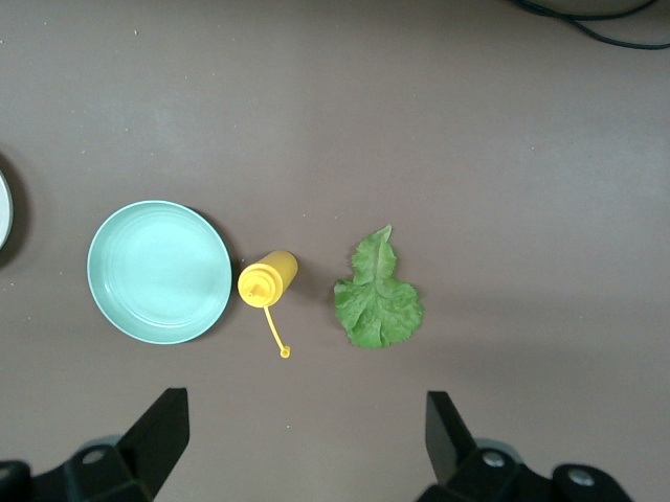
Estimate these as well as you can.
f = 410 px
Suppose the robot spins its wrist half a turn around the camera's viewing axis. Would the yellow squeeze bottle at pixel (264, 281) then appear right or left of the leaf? right
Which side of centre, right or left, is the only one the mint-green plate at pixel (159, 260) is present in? left
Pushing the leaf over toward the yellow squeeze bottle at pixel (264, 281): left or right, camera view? left
